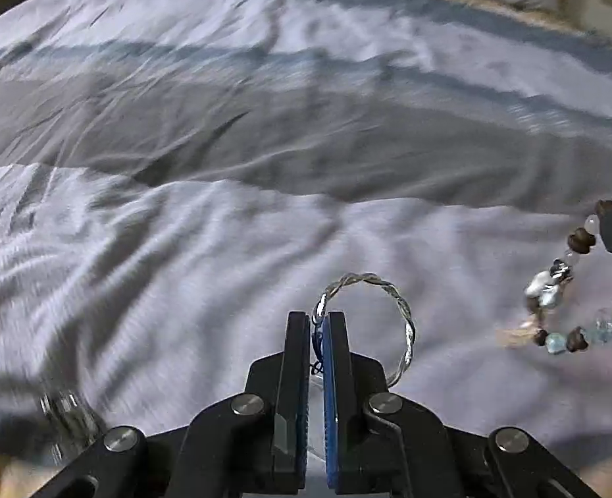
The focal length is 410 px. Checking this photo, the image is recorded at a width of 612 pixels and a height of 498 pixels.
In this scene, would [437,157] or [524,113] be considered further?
[524,113]

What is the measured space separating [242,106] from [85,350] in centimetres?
24.9

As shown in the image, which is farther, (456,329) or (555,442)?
(456,329)

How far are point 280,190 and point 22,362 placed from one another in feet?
0.631

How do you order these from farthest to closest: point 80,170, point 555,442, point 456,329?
1. point 80,170
2. point 456,329
3. point 555,442

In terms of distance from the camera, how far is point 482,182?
30.3 centimetres

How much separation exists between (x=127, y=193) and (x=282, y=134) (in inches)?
5.22

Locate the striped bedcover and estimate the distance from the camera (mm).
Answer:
[175, 232], 236 mm

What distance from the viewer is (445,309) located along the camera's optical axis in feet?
0.710

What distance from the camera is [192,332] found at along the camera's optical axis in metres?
0.193

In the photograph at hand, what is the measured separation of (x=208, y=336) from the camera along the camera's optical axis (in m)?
0.193

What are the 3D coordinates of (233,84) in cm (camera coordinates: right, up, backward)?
(-7.2, 16.0, -37.1)

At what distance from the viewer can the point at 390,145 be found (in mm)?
320

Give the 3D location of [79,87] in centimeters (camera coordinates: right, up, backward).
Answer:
(-23.2, 15.8, -34.1)

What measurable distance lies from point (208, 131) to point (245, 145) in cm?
3.6

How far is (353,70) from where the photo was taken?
1.385 feet

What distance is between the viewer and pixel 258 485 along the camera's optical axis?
0.069 m

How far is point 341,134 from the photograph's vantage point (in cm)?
32.5

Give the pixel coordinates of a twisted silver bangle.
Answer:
(408, 331)
